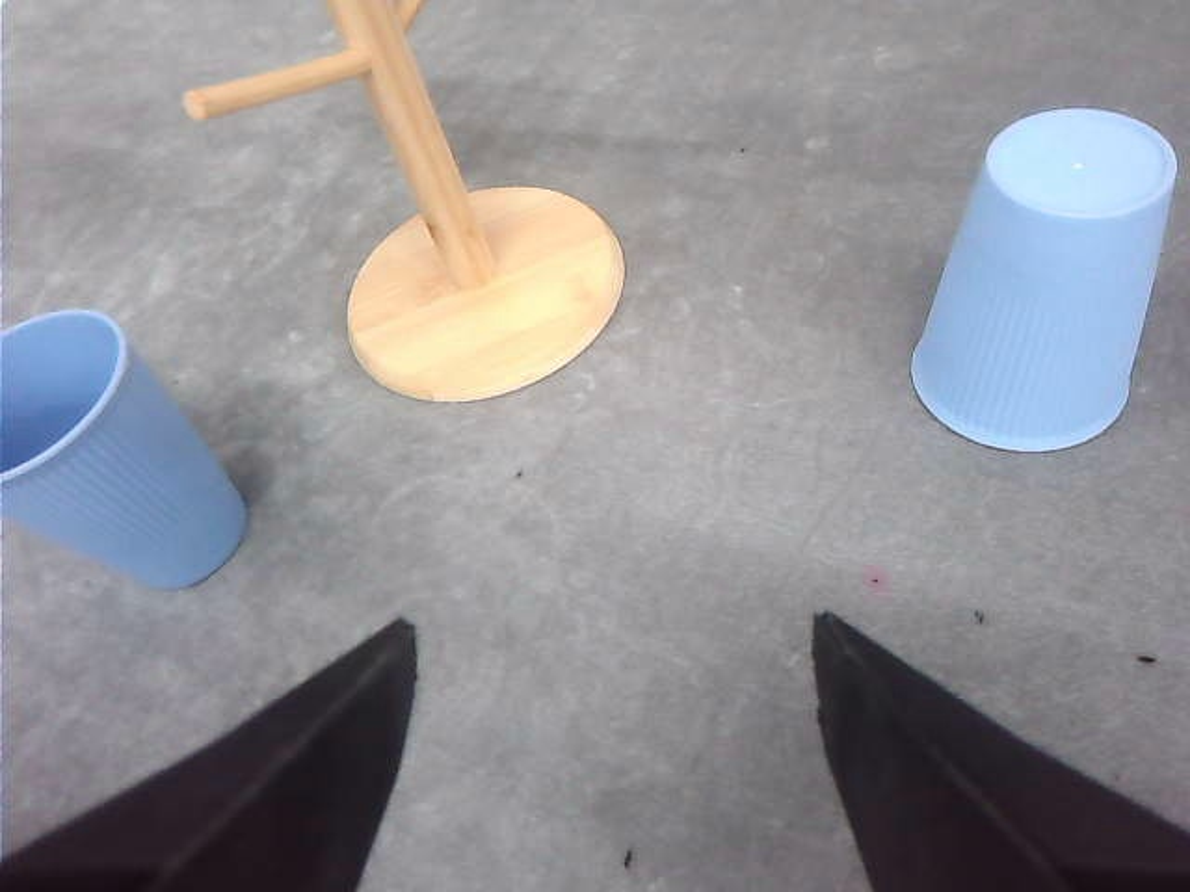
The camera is 30.2 cm above the table.
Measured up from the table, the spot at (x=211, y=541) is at 1.6 cm.
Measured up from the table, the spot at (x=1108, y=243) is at 9.6 cm.
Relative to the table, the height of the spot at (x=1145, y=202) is 10.6 cm.
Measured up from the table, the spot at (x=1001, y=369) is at 4.0 cm.
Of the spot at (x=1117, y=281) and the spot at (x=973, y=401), the spot at (x=1117, y=281) is higher.
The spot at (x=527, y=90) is 0.0 cm above the table.
